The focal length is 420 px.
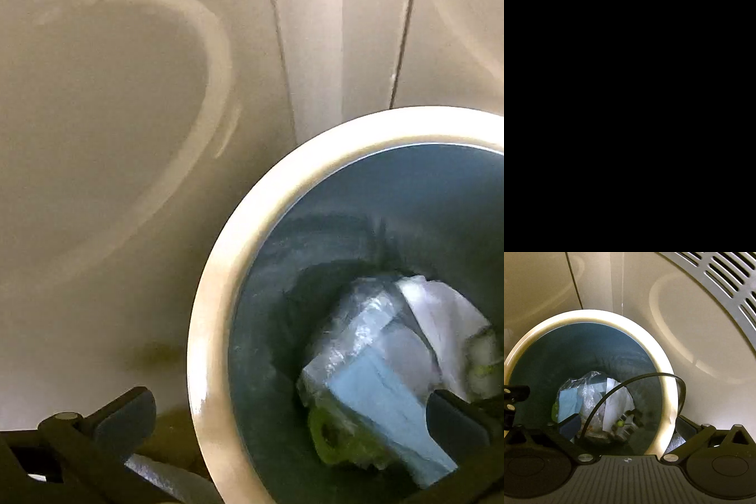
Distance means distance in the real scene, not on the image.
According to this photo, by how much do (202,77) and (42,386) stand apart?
5.96 inches

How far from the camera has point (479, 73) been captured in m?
0.18

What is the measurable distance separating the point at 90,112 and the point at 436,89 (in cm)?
18.8

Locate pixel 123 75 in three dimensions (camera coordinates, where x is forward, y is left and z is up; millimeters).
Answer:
(130, 45, 61)

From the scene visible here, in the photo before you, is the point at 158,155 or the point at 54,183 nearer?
the point at 54,183

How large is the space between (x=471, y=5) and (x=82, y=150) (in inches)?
6.92

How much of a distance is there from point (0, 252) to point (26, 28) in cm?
6.9

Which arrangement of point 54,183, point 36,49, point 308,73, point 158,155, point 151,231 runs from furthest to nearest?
point 308,73, point 151,231, point 158,155, point 54,183, point 36,49

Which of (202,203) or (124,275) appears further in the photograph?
(202,203)

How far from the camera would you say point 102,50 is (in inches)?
4.57

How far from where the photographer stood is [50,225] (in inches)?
5.25

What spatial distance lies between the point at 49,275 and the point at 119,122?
61 mm

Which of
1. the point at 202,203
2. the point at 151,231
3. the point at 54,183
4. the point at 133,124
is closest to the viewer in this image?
the point at 54,183

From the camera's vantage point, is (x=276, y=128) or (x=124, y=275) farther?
(x=276, y=128)

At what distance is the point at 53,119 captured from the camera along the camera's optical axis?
11.3 cm

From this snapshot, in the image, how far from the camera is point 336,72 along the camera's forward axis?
0.25 meters

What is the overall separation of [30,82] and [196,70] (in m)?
0.08

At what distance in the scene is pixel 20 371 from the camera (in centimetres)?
14.6

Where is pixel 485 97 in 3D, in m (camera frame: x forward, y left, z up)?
(0.194, -0.127, 0.090)

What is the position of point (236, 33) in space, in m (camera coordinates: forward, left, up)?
(0.171, 0.009, 0.099)

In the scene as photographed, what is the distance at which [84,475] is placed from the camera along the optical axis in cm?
6.8

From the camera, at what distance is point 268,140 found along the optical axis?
255 mm

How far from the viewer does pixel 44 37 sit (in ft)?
0.31
